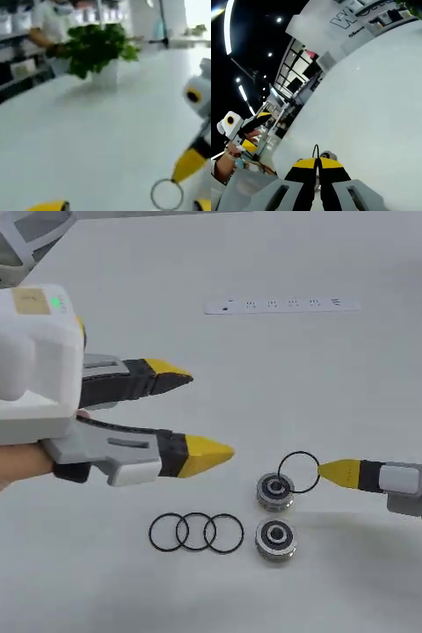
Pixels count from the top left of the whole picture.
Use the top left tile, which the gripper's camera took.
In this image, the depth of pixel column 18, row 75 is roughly 2.331 meters.
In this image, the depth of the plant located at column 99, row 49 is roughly 0.783 meters.
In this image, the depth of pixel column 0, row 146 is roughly 0.543 meters.
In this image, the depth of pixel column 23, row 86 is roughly 2.703 meters.
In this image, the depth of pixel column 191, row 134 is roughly 0.422 meters.
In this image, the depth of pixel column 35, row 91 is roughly 1.119 meters.
